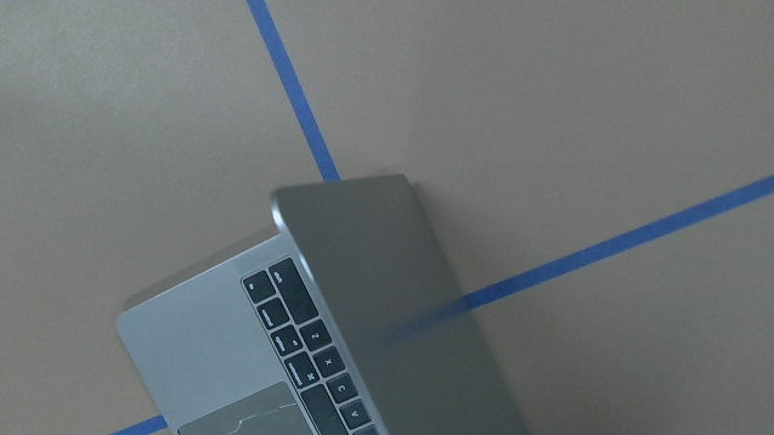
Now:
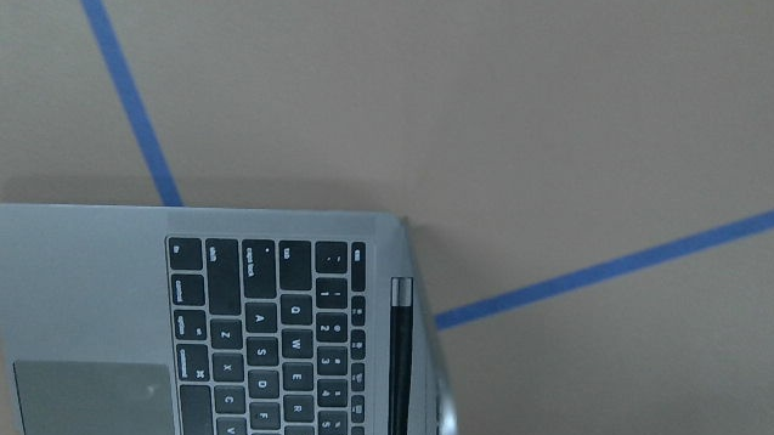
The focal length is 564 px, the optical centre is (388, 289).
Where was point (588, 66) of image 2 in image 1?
[689, 20]
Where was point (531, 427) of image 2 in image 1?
[661, 359]
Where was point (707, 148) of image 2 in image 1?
out of view
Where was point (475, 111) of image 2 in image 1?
[590, 70]
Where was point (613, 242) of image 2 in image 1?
[726, 176]
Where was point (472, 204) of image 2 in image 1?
[591, 153]
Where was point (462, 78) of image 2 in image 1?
[576, 43]
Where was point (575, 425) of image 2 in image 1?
[704, 356]
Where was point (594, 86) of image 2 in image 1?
[697, 38]
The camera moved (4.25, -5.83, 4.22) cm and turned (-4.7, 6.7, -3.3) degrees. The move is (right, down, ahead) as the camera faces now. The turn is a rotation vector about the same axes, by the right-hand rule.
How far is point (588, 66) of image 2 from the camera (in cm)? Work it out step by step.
Match in image 1: (689, 20)
Lens distortion: small
With the camera's turn undone = (689, 20) rotated by (4.7, -6.7, 3.3) degrees = (635, -6)
Shift in y = -6 - 66 = -72 px
Pixels from centre = -6 - 289 = -295 px
Depth = (focal length × move down - pixels from centre × move ahead) / shift = (564 × (-5.83) - (-295) × 4.22) / (-72) = (-3288.12 - (-1244.9)) / (-72) = -2043.22 / (-72) = 28.4 cm
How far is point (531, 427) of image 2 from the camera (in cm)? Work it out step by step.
Match in image 1: (661, 359)
Lens distortion: small
With the camera's turn undone = (661, 359) rotated by (4.7, -6.7, 3.3) degrees = (579, 323)
Shift in y = 323 - 427 = -104 px
Pixels from centre = 323 - 289 = 34 px
Depth = (focal length × move down - pixels from centre × move ahead) / shift = (564 × (-5.83) - 34 × 4.22) / (-104) = (-3288.12 - 143.48) / (-104) = -3431.6 / (-104) = 33.0 cm
